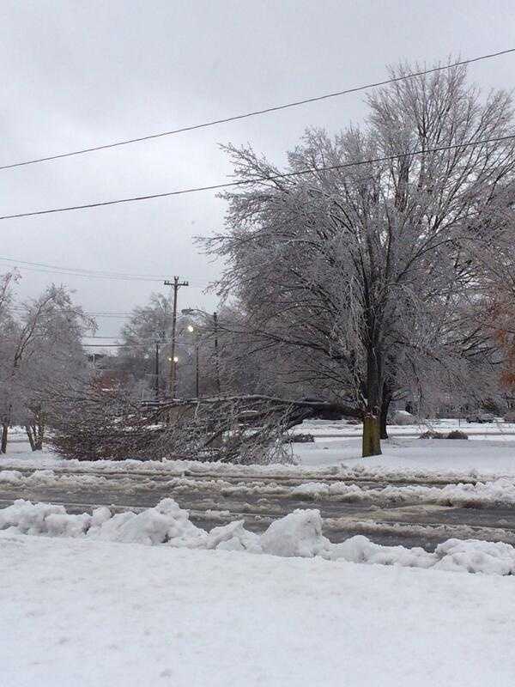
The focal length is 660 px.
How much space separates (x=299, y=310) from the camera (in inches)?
720

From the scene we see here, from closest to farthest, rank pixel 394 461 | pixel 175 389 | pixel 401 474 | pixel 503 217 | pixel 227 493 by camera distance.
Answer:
pixel 227 493
pixel 401 474
pixel 394 461
pixel 503 217
pixel 175 389

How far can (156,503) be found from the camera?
861 centimetres

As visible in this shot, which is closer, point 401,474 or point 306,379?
point 401,474

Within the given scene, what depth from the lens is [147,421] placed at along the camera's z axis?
16.2 meters

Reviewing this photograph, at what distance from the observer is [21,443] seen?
3781cm

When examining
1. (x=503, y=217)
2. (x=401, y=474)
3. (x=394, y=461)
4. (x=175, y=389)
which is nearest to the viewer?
(x=401, y=474)

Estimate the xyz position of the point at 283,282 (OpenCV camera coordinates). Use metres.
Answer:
(0.70, -1.61, 17.56)

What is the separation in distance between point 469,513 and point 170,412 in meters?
10.1

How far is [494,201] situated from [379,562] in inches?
627

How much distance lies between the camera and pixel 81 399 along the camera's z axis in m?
16.4

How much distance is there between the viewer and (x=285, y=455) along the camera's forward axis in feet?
53.2

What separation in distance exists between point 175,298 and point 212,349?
87.4 ft

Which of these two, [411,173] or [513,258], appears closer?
[513,258]

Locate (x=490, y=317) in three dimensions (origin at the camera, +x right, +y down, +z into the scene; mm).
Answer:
(5724, -643, 16203)

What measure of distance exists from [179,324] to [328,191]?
31.7 meters

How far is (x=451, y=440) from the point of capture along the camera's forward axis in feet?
67.7

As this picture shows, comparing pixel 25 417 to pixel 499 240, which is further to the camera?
pixel 25 417

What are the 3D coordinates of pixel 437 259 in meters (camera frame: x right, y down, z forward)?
(4.82, -2.24, 17.69)

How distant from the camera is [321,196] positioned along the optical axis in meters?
17.3

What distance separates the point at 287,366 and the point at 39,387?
466 inches

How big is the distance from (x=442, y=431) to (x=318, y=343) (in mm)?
19824

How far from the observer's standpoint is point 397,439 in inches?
943
